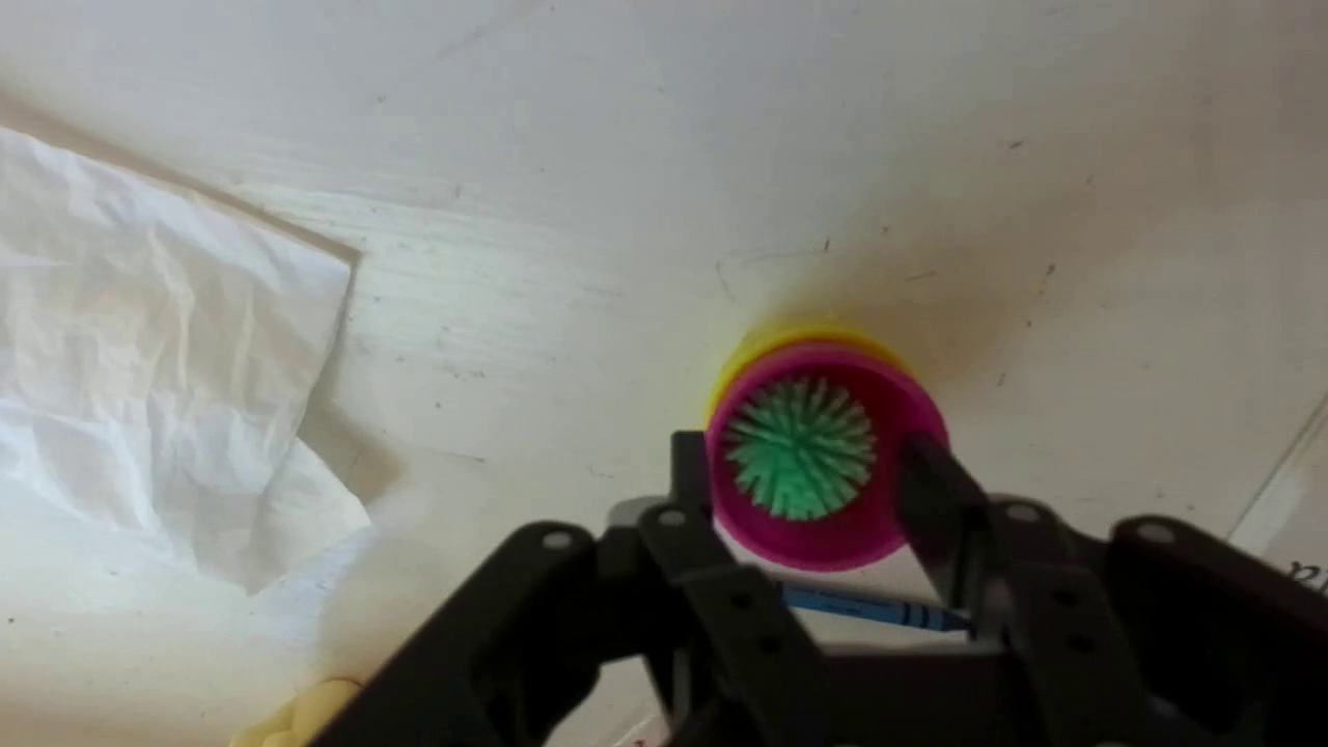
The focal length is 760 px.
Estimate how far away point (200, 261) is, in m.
0.218
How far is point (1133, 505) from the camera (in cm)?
24.9
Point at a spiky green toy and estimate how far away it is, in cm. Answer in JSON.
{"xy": [800, 437], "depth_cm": 19.5}
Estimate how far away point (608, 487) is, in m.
0.252
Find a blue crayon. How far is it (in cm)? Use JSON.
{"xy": [868, 608], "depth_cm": 26.2}
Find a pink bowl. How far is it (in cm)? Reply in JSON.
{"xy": [846, 541], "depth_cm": 19.8}
